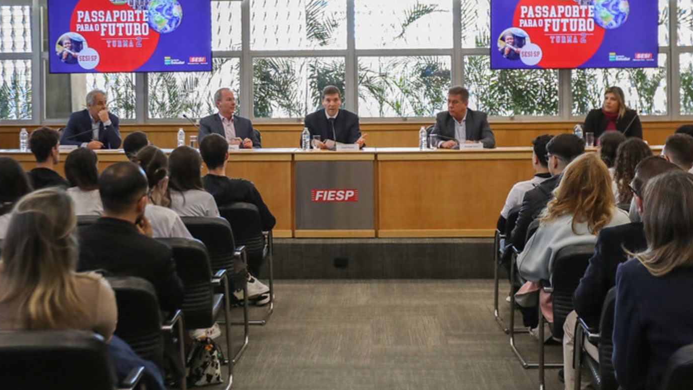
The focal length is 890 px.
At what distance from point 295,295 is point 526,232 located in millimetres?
2323

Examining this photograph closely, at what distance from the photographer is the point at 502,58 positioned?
9.84 meters

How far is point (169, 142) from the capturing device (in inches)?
410

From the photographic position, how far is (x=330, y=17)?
10401 millimetres

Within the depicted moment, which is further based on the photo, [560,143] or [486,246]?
[486,246]

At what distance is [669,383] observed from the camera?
1910 millimetres

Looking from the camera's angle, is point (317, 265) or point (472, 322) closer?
point (472, 322)

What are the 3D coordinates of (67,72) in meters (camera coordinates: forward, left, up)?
(10.04, 3.13, 1.37)

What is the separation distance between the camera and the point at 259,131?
406 inches

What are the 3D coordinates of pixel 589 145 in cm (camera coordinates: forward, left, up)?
(771, -212, 43)

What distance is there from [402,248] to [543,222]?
10.2 feet

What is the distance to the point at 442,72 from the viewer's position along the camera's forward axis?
1036cm

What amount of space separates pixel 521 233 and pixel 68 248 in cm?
280

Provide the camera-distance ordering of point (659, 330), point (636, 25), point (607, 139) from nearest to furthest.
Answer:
1. point (659, 330)
2. point (607, 139)
3. point (636, 25)

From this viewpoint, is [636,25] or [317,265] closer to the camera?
[317,265]

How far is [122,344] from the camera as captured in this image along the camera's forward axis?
2.43 meters

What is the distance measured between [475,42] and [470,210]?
3.91 m

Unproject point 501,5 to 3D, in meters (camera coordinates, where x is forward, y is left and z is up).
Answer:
(9.79, -1.71, 2.09)

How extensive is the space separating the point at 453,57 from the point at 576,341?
7.47 metres

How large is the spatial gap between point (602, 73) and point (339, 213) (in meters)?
4.68

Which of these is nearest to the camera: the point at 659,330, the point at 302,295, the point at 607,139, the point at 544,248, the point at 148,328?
the point at 659,330

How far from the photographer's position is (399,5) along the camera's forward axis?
10.3 meters

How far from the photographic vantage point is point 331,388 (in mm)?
4191
